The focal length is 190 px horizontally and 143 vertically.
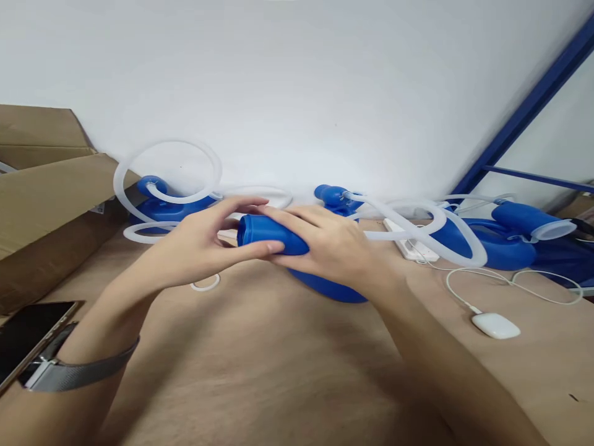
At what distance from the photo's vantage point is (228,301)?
352 mm

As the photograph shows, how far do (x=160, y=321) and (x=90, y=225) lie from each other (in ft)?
1.166

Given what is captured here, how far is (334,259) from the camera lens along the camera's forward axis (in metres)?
0.190

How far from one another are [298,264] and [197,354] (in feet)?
0.817

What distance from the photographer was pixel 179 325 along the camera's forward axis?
299 millimetres

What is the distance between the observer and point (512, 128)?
22.47 inches

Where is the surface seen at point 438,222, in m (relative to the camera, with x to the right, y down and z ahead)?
(0.224, -0.002, 0.325)

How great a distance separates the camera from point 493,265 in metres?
0.531

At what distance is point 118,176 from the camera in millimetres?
373

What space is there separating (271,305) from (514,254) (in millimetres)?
598

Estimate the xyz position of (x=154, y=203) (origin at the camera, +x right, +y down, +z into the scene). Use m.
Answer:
(-0.389, -0.071, 0.491)

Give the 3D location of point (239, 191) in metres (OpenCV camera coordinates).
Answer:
(-0.179, -0.131, 0.580)

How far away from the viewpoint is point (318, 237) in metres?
0.184

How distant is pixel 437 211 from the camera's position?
1.156 ft

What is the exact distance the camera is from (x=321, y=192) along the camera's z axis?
525 mm
